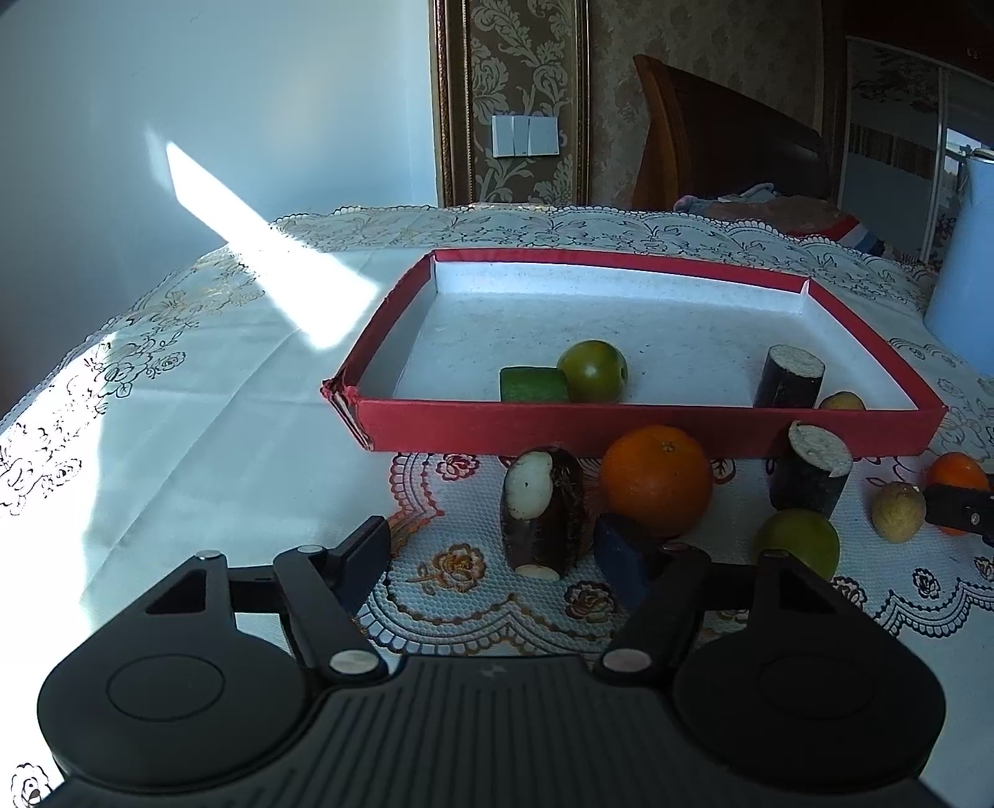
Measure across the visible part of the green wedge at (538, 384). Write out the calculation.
Actual span ≈ 2.8 cm
Opposite edges: (499, 384), (567, 384)
Span in pixels = 567 - 499 = 68 px
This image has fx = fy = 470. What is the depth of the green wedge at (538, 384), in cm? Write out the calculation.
Depth = focal length * actual span / span in pixels = 470 * 2.8 / 68 = 19.4 cm
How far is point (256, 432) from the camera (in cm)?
21.4
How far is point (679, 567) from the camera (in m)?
0.09
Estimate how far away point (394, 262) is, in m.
0.42
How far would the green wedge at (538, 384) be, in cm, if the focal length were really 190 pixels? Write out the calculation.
Depth = focal length * actual span / span in pixels = 190 * 2.8 / 68 = 7.8 cm
